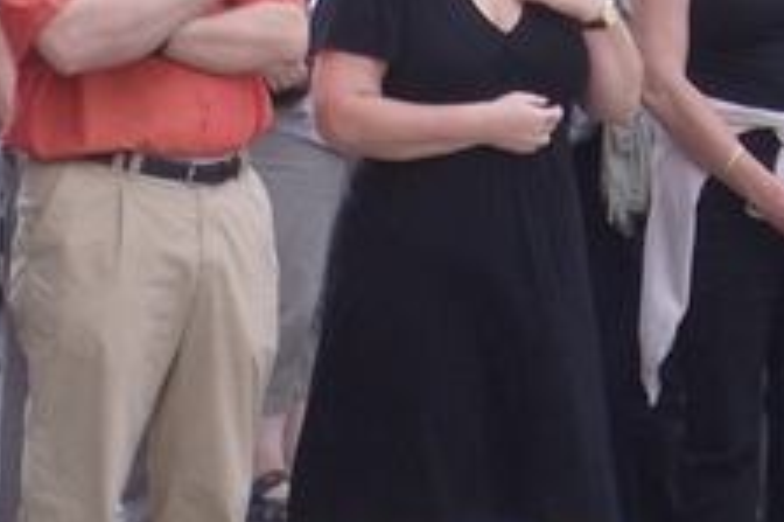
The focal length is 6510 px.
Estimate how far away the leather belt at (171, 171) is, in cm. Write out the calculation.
Edge pixels: (74, 157), (247, 162)
Physical span: about 25.7 cm
Span in pixels = sqrt((247 - 74)^2 + (162 - 157)^2) = 173 px
Depth = focal length * physical span / span in pixels = 6510 * 25.7 / 173 = 967.1 cm
